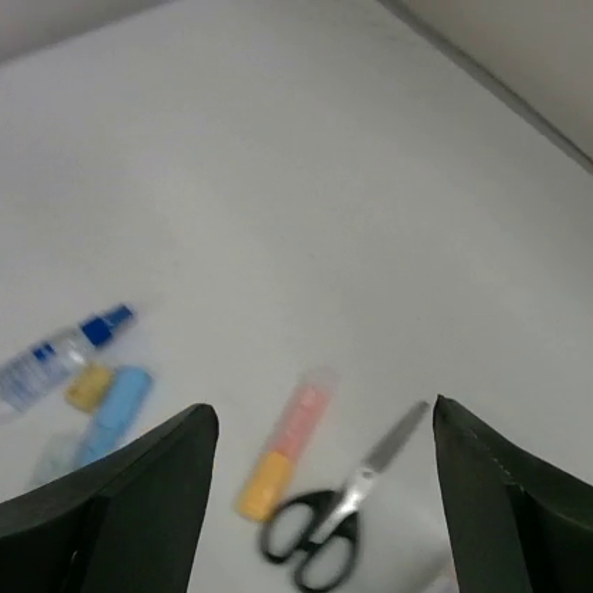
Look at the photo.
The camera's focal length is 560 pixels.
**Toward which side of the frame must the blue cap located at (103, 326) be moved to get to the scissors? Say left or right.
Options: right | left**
right

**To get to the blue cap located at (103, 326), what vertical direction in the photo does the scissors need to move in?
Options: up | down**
up

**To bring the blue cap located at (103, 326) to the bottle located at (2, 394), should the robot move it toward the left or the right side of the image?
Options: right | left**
left

